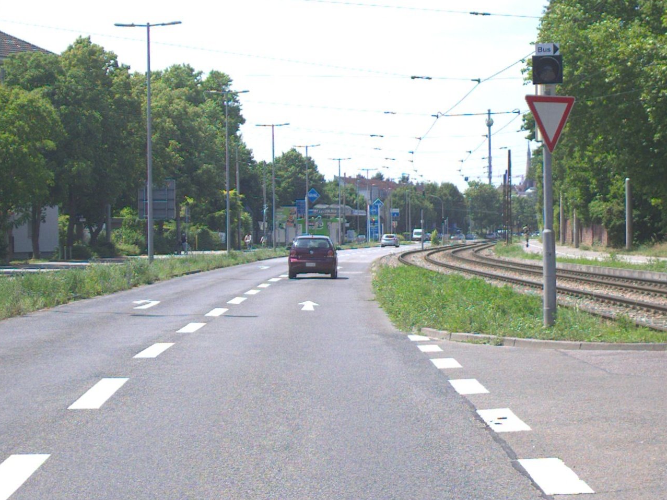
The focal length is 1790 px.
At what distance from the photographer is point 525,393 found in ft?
53.4

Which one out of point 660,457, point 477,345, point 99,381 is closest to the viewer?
point 660,457

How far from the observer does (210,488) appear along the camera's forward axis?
10539mm

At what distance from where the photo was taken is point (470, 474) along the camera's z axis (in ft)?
36.0

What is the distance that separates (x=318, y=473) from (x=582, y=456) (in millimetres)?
1762

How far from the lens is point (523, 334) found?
919 inches

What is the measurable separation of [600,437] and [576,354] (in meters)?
8.62

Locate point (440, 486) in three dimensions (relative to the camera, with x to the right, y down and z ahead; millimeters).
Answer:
(628, 1383, 10583)

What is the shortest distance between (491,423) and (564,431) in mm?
948

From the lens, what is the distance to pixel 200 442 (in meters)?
12.9

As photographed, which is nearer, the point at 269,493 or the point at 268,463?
the point at 269,493

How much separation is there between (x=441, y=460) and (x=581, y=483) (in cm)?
150

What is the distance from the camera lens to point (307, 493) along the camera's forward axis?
10.3m

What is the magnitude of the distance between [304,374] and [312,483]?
846cm

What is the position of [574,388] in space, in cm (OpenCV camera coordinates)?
(222, 126, 1650)

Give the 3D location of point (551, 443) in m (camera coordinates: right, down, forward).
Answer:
(1.51, 1.33, 12.40)

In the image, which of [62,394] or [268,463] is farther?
[62,394]

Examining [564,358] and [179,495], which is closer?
[179,495]

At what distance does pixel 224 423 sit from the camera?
14.2 m

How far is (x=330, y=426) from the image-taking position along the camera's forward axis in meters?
13.8

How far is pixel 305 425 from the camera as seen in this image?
13.9 metres

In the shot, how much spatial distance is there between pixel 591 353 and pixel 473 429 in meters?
7.69

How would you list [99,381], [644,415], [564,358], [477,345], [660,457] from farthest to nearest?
1. [477,345]
2. [564,358]
3. [99,381]
4. [644,415]
5. [660,457]
